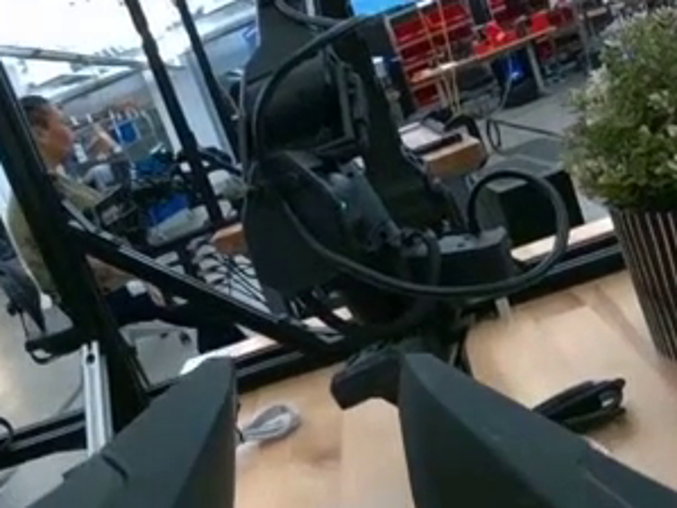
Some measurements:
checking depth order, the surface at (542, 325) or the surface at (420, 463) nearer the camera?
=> Pretty sure it's the surface at (420, 463).
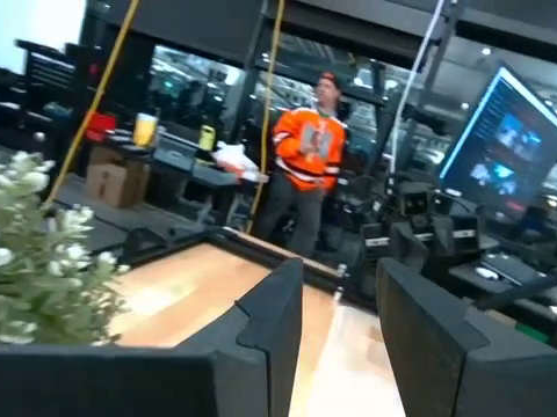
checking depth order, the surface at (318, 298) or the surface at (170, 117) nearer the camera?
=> Pretty sure it's the surface at (318, 298).
